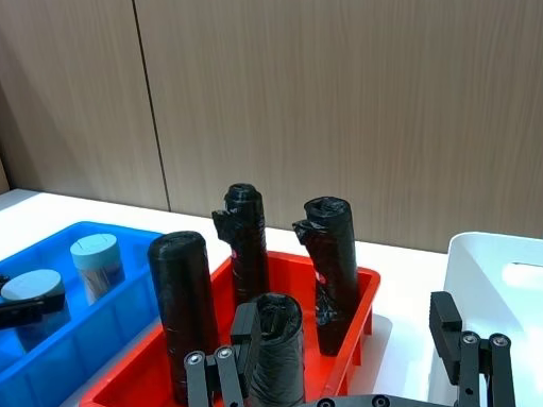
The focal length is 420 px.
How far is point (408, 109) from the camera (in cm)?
56.7
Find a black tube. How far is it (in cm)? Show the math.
Location: (177, 255)
Edges: (162, 321), (214, 312)
Apparent size = sqrt((214 - 162)^2 + (321 - 312)^2) = 53 px
True size: about 4.2 cm
Distance = focal length * true size / apparent size = 420 * 4.2 / 53 = 33.3 cm
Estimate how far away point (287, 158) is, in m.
0.650
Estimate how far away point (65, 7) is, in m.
0.667
